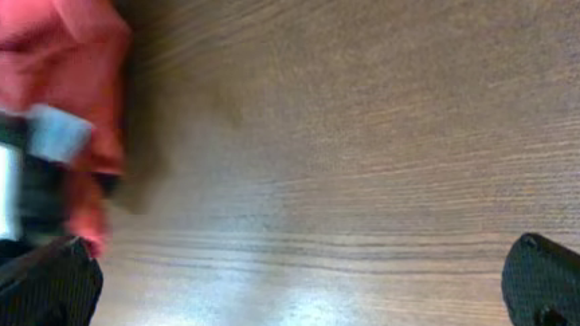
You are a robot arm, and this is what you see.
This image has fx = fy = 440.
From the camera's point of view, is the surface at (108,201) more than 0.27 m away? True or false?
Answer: true
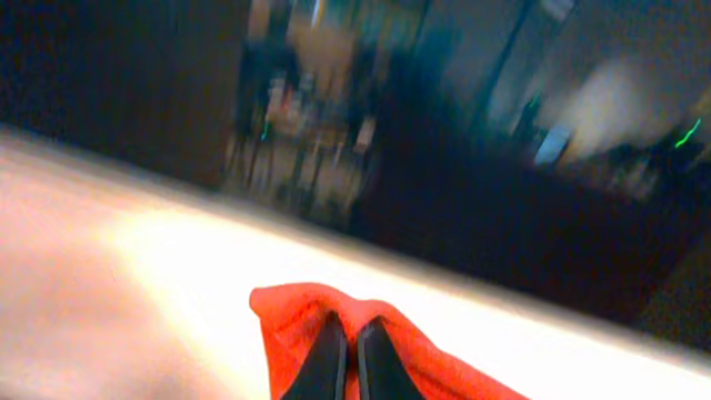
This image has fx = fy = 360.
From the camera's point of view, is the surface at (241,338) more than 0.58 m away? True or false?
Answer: false
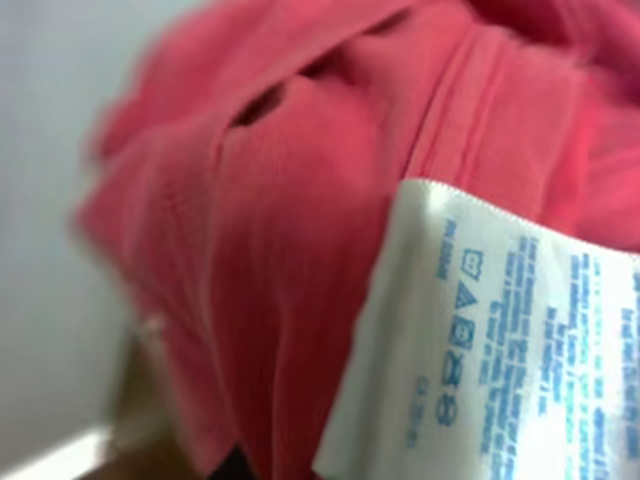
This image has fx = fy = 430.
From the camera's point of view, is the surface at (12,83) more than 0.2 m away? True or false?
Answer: true
